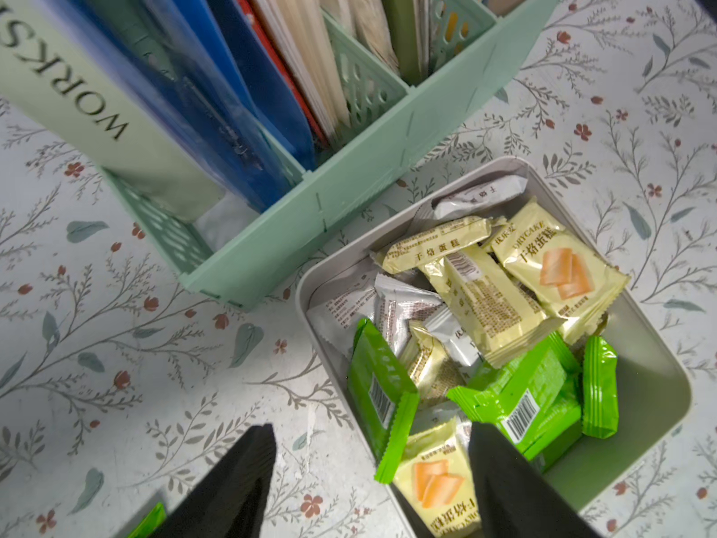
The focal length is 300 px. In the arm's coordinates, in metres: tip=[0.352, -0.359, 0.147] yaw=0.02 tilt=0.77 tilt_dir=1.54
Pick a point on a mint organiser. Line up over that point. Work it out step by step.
Mint organiser: at (356, 187)
Going straight down, the gripper lands at: (360, 407)
Offset right in the image ≈ -0.003 m
Offset up in the image ≈ 0.135 m
Image right, in the arm's axes = (cos(yaw), sin(yaw)) = (cos(0.02), sin(0.02)) = (1.000, 0.020)
Image up, in the arm's axes = (-sin(yaw), cos(yaw)) = (-0.020, 1.000)
Move = offset right · image right + offset up · image up = -0.003 · (1.000, 0.020) + 0.135 · (-0.020, 1.000) = (-0.006, 0.135) m
Target = tip + move = (0.352, -0.359) + (-0.006, 0.135) = (0.346, -0.224) m
Length of the move = √((-0.006)² + 0.135²) = 0.135 m
Already lined up (within 0.02 m)? 0.135 ≥ 0.02, so no
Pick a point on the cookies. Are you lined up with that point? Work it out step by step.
Cookies: at (486, 302)
Going straight down, the gripper lands at: (360, 407)
Offset right in the image ≈ 0.075 m
Offset up in the image ≈ 0.055 m
Image right, in the arm's axes = (cos(yaw), sin(yaw)) = (cos(0.02), sin(0.02)) = (1.000, 0.020)
Image up, in the arm's axes = (-sin(yaw), cos(yaw)) = (-0.020, 1.000)
Move = offset right · image right + offset up · image up = 0.075 · (1.000, 0.020) + 0.055 · (-0.020, 1.000) = (0.074, 0.057) m
Target = tip + move = (0.352, -0.359) + (0.074, 0.057) = (0.426, -0.302) m
Length of the move = √(0.074² + 0.057²) = 0.093 m
Lined up (within 0.02 m)? 0.093 ≥ 0.02, so no
